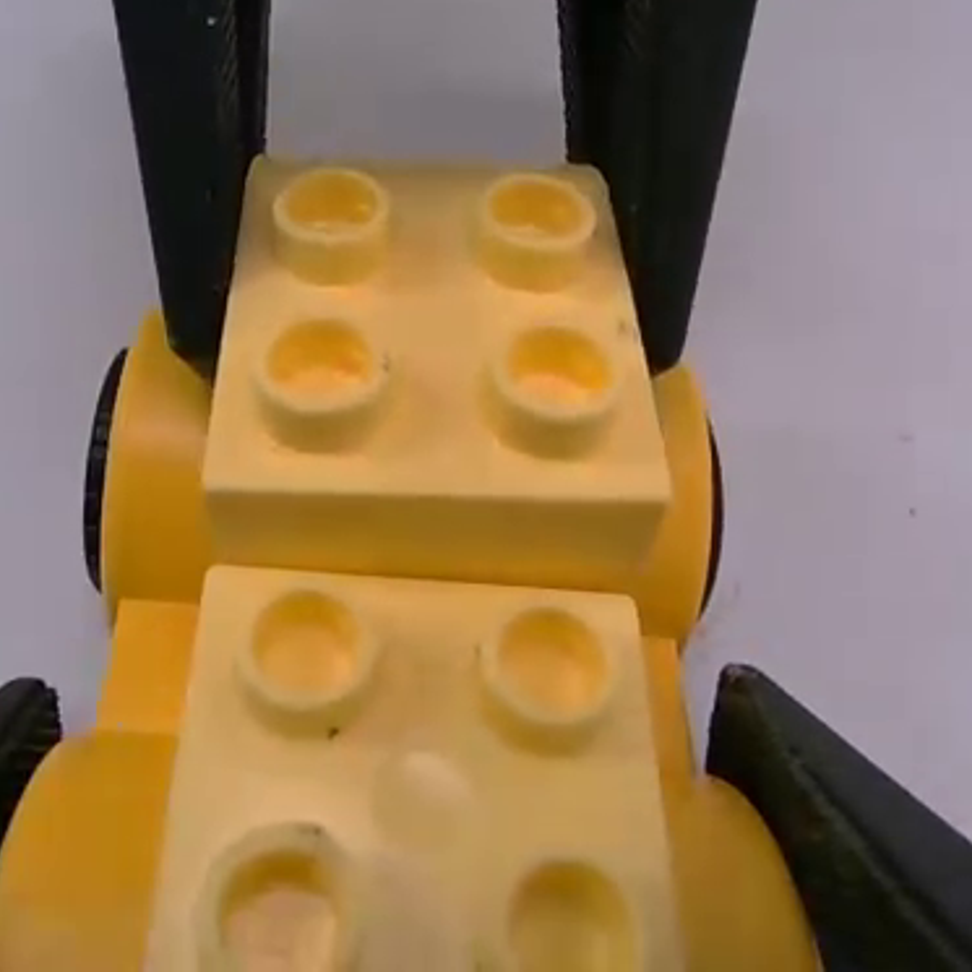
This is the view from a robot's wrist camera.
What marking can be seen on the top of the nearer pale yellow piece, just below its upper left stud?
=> There is a small dark speck there.
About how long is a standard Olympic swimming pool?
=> 50 metres
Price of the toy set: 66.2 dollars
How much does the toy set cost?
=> The toy set costs 66.2 dollars.
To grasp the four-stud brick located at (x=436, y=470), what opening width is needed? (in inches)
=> 1.3
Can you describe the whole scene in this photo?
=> Two pale yellow toy bricks with hollow round studs sit one behind the other, with deeper yellow rounded parts showing at their sides. Black gripper fingers press against the sides of the farther brick, and more black pointed parts show at the lower left and right. Everything is over a plain, pale greyish-lilac surface.
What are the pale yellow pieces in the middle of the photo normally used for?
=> Building toy structures
